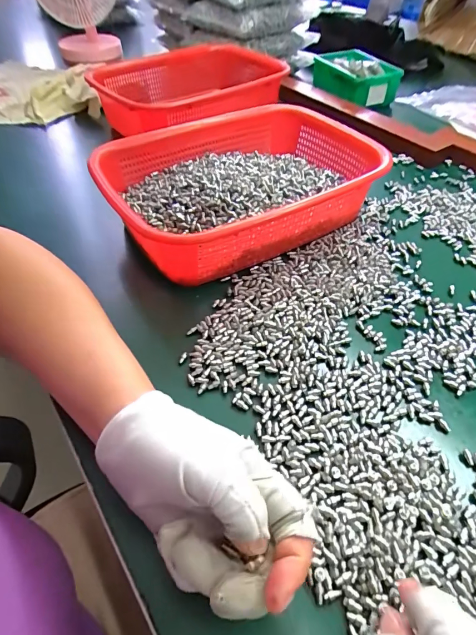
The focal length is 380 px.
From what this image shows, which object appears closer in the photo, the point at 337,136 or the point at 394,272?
the point at 394,272

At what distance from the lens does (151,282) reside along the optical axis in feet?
1.318

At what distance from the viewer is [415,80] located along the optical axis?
783 mm

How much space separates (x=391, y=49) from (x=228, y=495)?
1029 millimetres

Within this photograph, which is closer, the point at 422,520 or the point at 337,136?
the point at 422,520

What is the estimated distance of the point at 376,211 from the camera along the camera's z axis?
1.479 ft

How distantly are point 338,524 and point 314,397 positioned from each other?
86 mm

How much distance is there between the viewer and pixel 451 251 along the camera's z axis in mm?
405

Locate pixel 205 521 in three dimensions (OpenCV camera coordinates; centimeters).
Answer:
(-1.7, 10.6, 19.6)

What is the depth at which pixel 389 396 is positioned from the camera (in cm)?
28.3

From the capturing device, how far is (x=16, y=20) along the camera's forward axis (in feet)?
3.425

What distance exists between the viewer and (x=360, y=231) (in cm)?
42.3

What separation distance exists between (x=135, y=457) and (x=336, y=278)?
0.256 metres

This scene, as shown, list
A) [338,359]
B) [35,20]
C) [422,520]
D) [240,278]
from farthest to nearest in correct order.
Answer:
[35,20] → [240,278] → [338,359] → [422,520]

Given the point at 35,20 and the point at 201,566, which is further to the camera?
the point at 35,20

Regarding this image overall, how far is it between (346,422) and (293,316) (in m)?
0.104

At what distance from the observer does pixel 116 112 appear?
0.546 meters

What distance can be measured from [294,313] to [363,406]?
9.9 cm

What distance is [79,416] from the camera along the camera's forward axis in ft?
0.788

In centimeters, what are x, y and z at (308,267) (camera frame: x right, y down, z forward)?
(7.1, -5.0, 37.7)

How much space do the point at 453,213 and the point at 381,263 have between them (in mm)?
137

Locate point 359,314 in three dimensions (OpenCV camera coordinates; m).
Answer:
(0.109, -0.002, 0.340)

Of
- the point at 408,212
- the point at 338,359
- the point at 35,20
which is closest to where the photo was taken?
the point at 338,359
